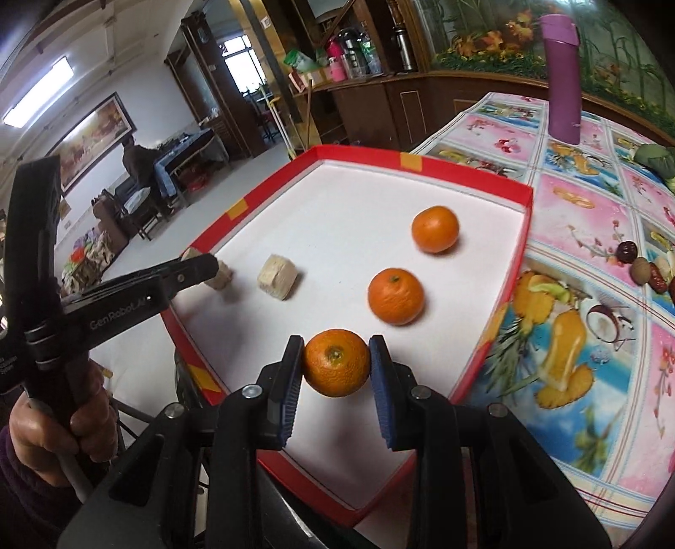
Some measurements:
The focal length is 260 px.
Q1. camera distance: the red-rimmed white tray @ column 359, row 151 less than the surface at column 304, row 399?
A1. no

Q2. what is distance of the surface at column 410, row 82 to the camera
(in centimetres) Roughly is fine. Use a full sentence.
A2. The depth of the surface at column 410, row 82 is 105cm.

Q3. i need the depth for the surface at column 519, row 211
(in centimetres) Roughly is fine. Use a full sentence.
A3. The surface at column 519, row 211 has a depth from the camera of 18cm.

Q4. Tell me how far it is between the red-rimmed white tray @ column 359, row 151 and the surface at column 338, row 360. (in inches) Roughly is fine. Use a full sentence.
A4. The segment joining the red-rimmed white tray @ column 359, row 151 and the surface at column 338, row 360 has a length of 10in.

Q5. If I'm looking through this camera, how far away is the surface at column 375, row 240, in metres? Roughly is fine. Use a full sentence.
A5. The surface at column 375, row 240 sits 0.20m from the camera.

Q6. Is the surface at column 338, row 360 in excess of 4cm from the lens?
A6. yes

